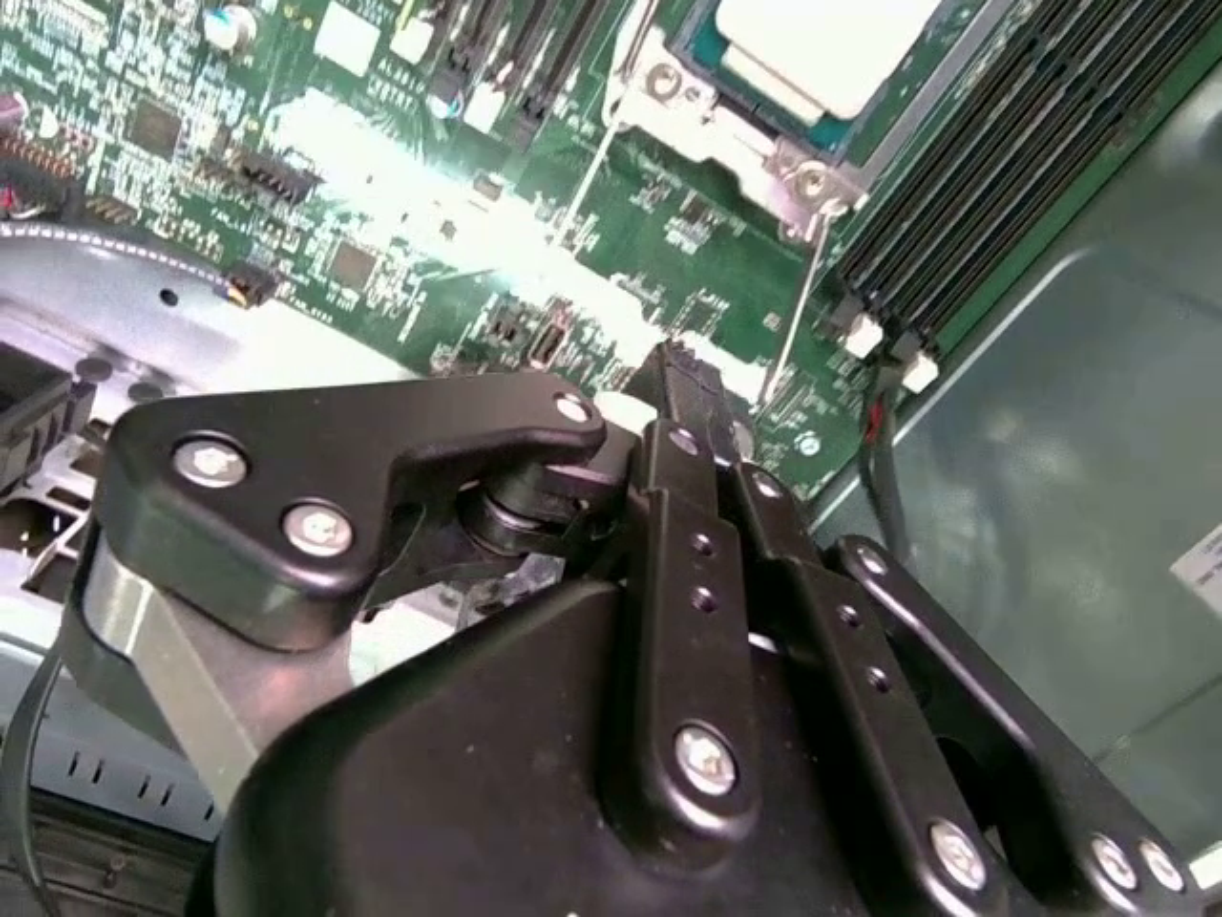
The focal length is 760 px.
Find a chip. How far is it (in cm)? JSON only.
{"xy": [155, 128], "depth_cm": 19.4}
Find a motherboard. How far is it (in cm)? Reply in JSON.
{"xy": [489, 186], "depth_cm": 20.2}
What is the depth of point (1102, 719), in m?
0.14
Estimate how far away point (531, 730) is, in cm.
6.8
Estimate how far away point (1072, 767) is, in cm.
9.6
